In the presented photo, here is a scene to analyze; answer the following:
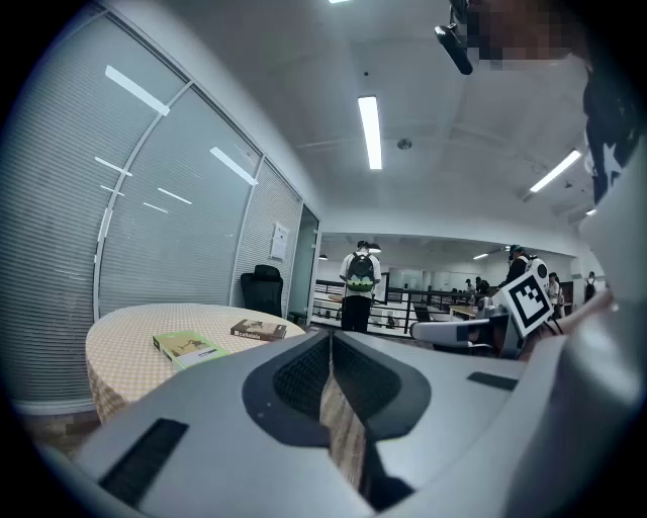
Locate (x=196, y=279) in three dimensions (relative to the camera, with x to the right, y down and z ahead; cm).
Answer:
(-101.3, 16.5, 99.4)

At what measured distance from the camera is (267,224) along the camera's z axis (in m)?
1.771

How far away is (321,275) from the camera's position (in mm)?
4408

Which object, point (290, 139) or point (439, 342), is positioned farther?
point (290, 139)

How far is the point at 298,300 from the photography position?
3.001 metres

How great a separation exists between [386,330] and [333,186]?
3477 mm

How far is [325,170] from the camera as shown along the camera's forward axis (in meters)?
3.109

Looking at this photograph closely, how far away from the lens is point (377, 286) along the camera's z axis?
207.0cm

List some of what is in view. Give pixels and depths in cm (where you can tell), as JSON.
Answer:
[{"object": "green book", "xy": [187, 347]}, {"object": "brown book", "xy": [258, 329], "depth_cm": 64.1}]

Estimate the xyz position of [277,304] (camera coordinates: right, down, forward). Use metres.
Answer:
(-0.539, 0.513, 1.654)

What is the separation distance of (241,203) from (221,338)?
1287mm

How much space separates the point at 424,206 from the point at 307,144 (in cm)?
252.5

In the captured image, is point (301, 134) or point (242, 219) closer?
point (242, 219)

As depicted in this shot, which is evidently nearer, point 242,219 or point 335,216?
point 242,219

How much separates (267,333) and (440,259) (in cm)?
428.0

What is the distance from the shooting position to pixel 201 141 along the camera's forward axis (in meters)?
0.834

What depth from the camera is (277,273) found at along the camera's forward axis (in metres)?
1.668

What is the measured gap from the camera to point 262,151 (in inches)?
57.90
